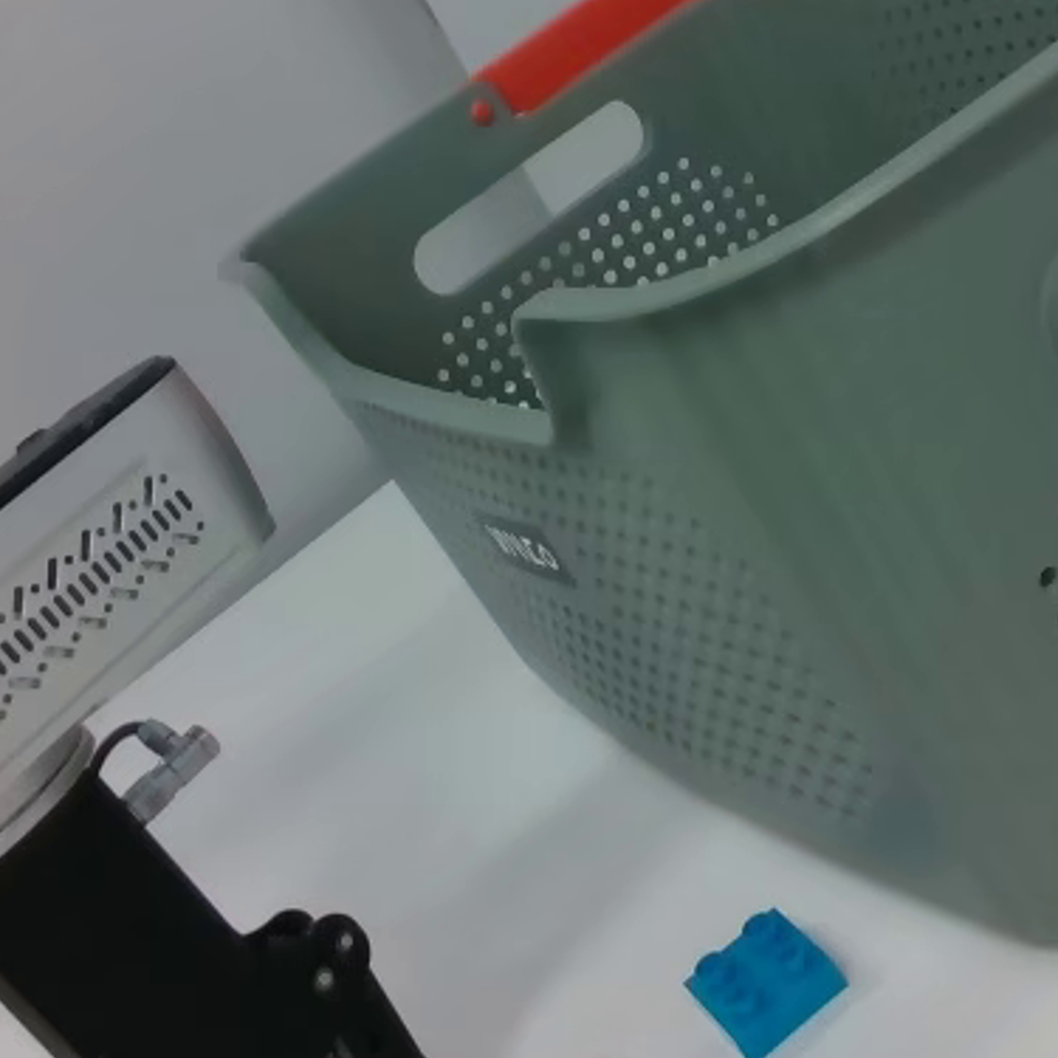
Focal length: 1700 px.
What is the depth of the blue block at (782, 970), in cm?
42.5
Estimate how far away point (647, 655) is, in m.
0.457
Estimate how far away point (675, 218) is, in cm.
68.8
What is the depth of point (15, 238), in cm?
82.3
